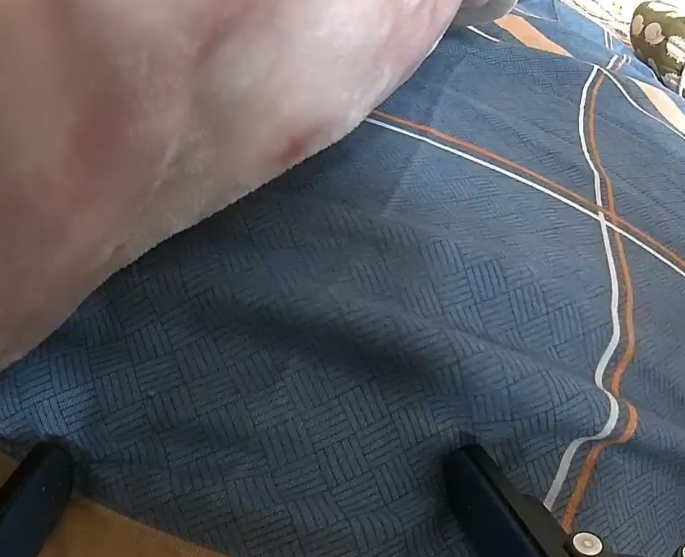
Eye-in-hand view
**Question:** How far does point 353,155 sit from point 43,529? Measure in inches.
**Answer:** Straight line: 5.9 inches.

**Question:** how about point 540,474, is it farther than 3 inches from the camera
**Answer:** Yes

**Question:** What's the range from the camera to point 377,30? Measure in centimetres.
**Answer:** Around 9.7 centimetres.

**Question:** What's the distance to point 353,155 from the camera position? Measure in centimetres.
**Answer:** Somewhere near 15.8 centimetres.

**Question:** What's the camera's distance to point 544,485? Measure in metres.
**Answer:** Point 544,485 sits about 0.095 metres away.

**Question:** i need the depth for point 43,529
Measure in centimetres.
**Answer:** It's roughly 6.6 centimetres from the lens.

